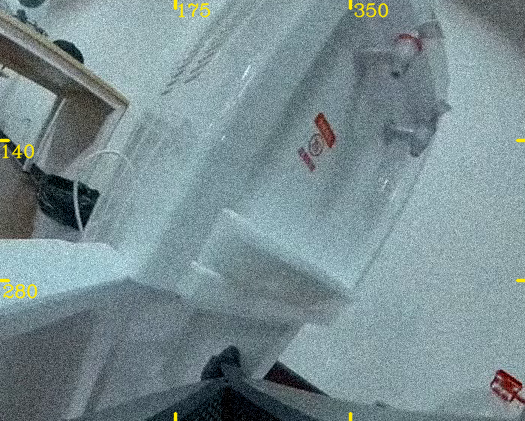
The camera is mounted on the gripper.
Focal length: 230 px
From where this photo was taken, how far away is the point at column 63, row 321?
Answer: about 3.0 inches
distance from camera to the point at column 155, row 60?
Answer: about 45.8 inches
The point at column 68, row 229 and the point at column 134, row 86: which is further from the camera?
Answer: the point at column 134, row 86
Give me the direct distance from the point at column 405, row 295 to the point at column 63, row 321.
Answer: about 34.6 inches
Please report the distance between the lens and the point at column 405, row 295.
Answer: about 27.0 inches
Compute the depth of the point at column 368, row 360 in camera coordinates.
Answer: about 25.5 inches
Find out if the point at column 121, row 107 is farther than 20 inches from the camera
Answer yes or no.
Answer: yes
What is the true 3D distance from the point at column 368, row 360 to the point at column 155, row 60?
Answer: about 69.7 inches
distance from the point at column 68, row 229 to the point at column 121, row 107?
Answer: about 34.1 inches
